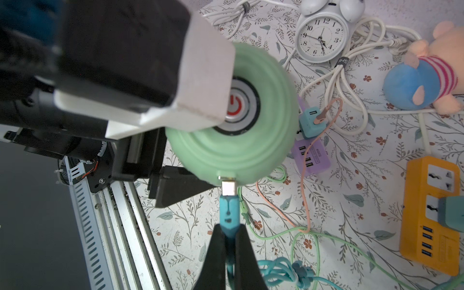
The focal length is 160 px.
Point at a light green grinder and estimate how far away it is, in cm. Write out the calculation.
Location: (233, 155)
Edge pixels: (198, 178), (283, 69)
Size in pixels = sqrt((283 - 198)^2 + (178 - 69)^2) = 138 px
Physical size ≈ 6.6 cm
Depth = focal length * physical size / size in pixels = 160 * 6.6 / 138 = 7.7 cm
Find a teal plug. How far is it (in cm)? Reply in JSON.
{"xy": [228, 213], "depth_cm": 8.2}
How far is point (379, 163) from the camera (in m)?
0.309
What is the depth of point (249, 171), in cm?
7.8
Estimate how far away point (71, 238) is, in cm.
34.5
